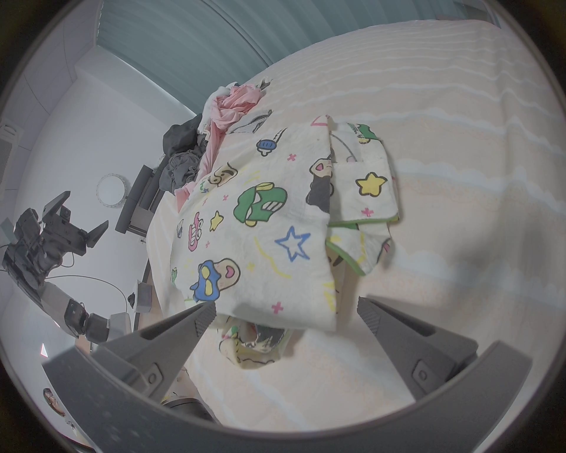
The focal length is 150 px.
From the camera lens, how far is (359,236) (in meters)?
0.086

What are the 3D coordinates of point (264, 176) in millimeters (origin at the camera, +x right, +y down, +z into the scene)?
(-16, -44, 131)

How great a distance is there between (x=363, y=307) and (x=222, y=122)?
1.806 feet

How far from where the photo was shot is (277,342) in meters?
0.096

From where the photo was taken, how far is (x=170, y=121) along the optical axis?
1.673 metres

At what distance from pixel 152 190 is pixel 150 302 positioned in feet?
5.049

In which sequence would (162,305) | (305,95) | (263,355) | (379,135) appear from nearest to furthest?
(263,355) < (379,135) < (305,95) < (162,305)

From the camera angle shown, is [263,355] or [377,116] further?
[377,116]

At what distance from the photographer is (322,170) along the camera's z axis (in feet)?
0.363

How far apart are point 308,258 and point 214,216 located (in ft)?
0.354

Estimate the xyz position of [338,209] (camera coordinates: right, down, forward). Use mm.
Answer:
(39, -12, 104)

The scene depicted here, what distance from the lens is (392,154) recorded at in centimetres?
11.4

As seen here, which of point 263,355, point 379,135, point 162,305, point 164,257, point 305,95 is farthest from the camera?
point 164,257

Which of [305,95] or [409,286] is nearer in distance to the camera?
[409,286]

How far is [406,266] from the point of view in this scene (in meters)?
0.083

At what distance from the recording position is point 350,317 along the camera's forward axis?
0.299 ft

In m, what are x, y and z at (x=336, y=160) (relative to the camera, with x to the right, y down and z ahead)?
(0.044, -0.053, 0.114)

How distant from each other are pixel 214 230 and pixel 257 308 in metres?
0.086

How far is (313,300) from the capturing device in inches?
3.42

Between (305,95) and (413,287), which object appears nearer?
(413,287)

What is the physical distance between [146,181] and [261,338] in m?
2.585

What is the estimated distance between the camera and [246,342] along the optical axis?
0.301 ft

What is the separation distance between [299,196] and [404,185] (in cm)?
8.6
